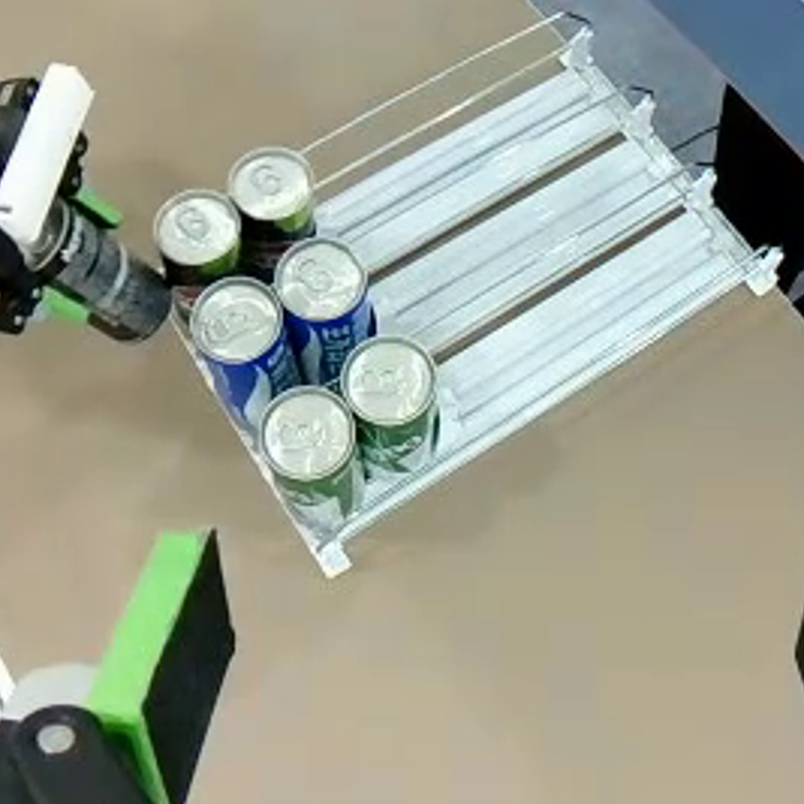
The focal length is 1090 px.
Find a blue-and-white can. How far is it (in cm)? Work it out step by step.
Location: (323, 278)
Edge pixels: (286, 321), (368, 300)
Apparent size = √((368 - 286)² + (321 - 300)²) = 85 px
Actual size ≈ 4.7 cm
Depth = focal length × actual size / apparent size = 1090 × 4.7 / 85 = 60.3 cm
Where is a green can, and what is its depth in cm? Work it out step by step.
Location: (389, 383)
Edge pixels: (347, 406), (438, 406)
Apparent size = 438 - 347 = 91 px
Actual size ≈ 4.8 cm
Depth = focal length × actual size / apparent size = 1090 × 4.8 / 91 = 57.5 cm
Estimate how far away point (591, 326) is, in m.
0.748
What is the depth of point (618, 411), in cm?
72.7
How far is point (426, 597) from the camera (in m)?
0.666
